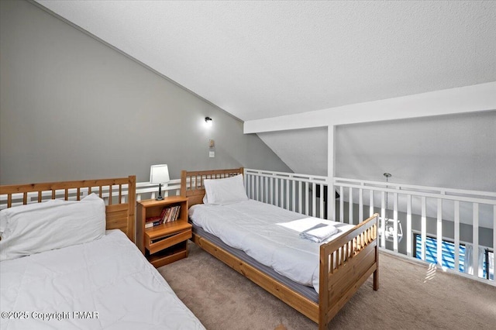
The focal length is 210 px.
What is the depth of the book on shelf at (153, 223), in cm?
271.7
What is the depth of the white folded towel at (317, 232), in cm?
204.5
